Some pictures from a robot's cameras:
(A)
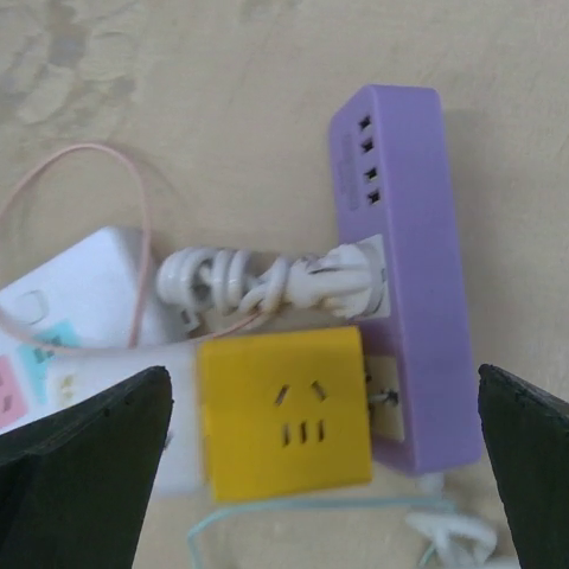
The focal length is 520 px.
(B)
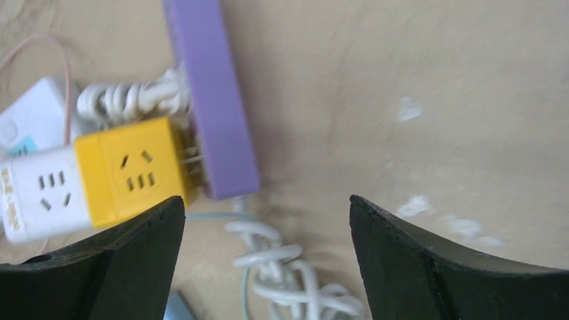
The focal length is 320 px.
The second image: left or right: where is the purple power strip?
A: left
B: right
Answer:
A
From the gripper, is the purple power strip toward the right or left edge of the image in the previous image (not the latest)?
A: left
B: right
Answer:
B
